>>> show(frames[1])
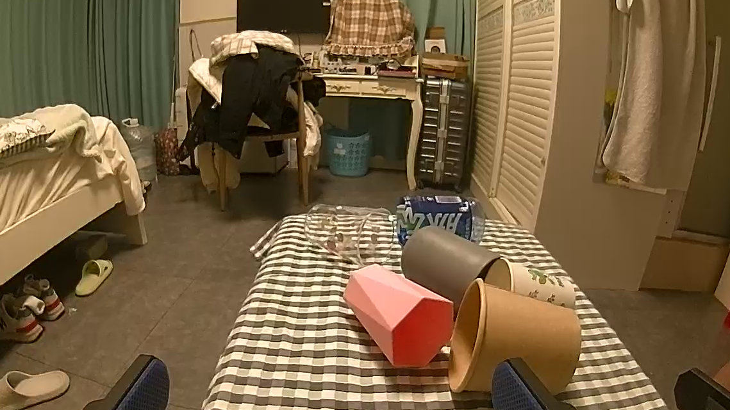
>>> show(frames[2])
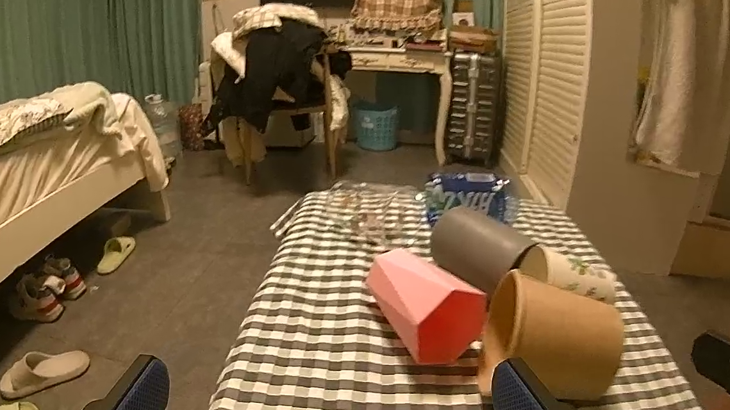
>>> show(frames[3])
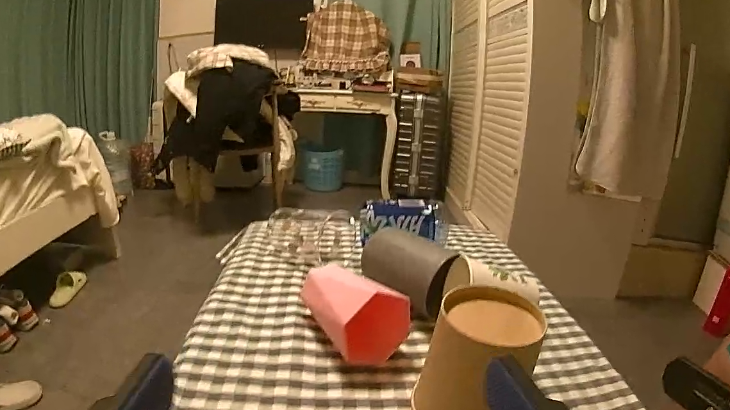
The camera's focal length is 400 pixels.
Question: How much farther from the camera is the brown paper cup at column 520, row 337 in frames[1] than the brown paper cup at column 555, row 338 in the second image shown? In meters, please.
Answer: 0.039 m

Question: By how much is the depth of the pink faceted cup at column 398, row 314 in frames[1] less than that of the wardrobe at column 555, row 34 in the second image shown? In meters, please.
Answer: 1.061 m

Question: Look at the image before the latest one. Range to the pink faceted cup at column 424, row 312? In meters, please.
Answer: 0.262 m

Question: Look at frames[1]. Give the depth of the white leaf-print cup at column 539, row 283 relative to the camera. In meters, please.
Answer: 0.329 m

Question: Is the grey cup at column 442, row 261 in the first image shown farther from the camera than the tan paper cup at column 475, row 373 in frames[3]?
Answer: yes

